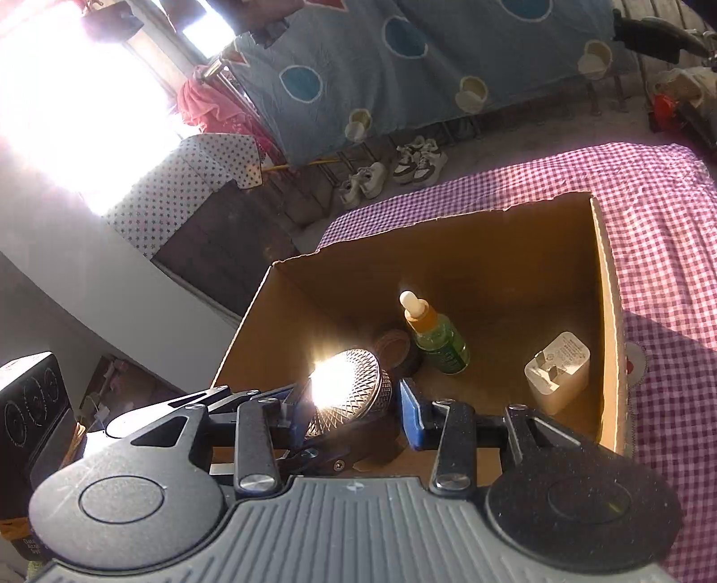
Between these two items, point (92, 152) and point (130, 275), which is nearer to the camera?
point (130, 275)

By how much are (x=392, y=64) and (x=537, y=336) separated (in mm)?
1321

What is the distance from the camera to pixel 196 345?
98.2 centimetres

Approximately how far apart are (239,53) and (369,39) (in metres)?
0.635

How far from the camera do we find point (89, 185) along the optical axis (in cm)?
120.1

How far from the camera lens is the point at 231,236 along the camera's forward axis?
3.873 ft

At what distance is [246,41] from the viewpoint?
1.122 metres

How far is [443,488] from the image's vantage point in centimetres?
5.6

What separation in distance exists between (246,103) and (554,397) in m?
1.838

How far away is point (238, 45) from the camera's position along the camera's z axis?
114.5 centimetres

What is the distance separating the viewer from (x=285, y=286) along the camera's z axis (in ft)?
1.142

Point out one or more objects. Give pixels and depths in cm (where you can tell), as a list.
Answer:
- white plug adapter (558, 370): 17.7 cm
- bright window (76, 99)
- purple gingham cloth (663, 215)
- dropper bottle (433, 334): 24.0 cm

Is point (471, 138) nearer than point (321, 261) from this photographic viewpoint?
No

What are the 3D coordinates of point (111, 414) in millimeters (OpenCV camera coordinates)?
(-782, 347, 825)

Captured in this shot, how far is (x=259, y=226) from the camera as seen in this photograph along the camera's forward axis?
4.221 ft

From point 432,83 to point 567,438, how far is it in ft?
4.738

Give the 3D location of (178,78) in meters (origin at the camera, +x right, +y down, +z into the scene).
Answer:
(-1.043, -1.331, 1.425)

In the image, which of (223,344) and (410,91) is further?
(410,91)
